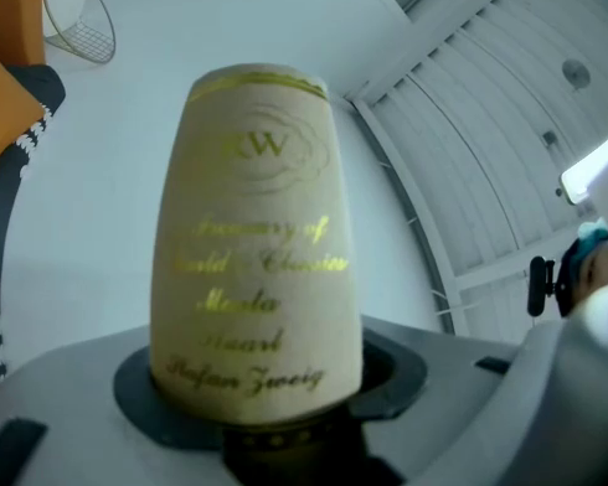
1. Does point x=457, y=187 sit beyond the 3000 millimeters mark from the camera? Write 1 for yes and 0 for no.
0
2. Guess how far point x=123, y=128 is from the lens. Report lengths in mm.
368 millimeters
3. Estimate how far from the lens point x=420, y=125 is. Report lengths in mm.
1373 millimeters
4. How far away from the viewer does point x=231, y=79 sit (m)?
0.056 meters
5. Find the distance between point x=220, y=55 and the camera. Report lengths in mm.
734 millimeters
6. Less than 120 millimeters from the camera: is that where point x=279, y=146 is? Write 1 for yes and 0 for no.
1
